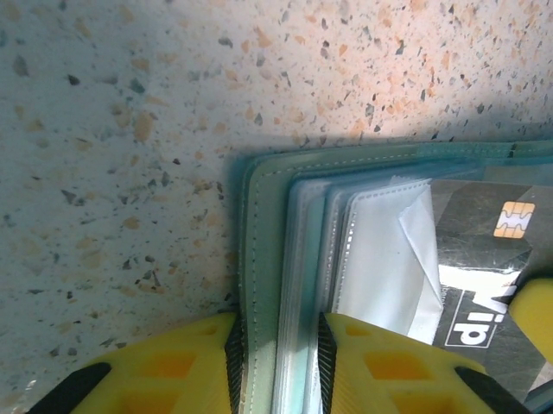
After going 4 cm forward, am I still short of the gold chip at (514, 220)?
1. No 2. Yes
1. No
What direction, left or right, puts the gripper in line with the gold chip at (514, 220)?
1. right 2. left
1. right
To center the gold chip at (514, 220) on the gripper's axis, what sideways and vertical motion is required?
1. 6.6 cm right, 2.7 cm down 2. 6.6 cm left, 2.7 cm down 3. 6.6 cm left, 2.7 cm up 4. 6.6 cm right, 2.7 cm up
4. 6.6 cm right, 2.7 cm up
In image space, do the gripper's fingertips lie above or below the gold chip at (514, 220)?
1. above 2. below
2. below
